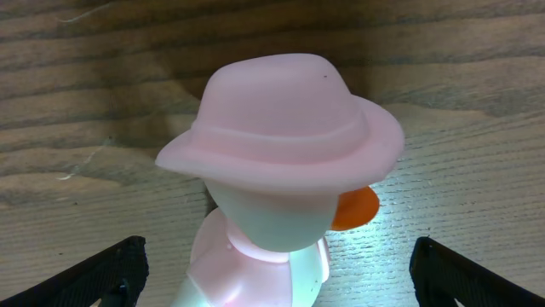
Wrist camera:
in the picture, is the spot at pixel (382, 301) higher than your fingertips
No.
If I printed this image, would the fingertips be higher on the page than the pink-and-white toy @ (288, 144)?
No.
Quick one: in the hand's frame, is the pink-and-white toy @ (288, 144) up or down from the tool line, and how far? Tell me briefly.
Around 0.046 m up, I think.
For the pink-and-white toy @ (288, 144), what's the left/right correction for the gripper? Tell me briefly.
0.004 m to the right, roughly.
